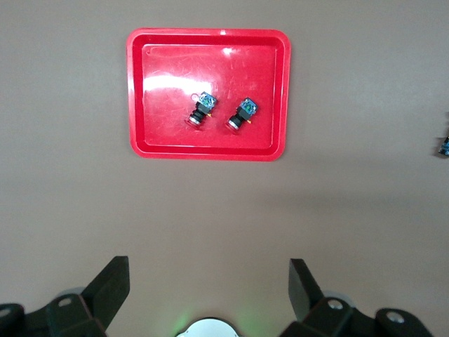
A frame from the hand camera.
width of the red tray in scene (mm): 331
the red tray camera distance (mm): 579
